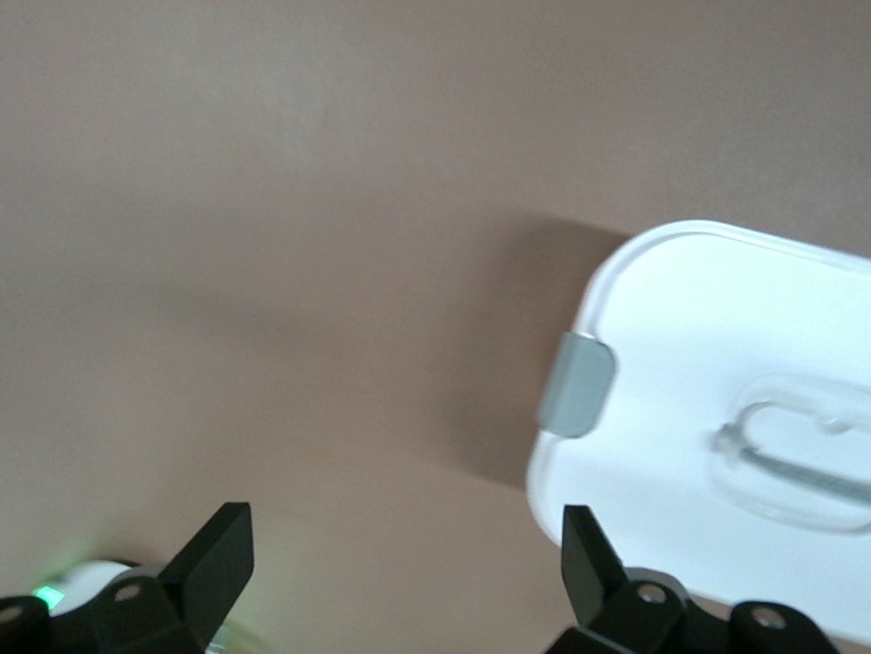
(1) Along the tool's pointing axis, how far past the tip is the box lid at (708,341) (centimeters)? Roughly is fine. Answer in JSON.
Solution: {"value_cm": 16}
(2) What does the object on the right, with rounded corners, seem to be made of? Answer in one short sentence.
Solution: It seems to be made of plastic.
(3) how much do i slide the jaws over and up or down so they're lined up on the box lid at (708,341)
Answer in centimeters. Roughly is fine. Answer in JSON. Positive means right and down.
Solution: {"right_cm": 17, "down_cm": -4}
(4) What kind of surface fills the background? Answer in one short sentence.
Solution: It is a plain, smooth brownish-beige surface.
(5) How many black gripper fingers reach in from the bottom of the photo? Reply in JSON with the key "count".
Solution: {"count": 2}
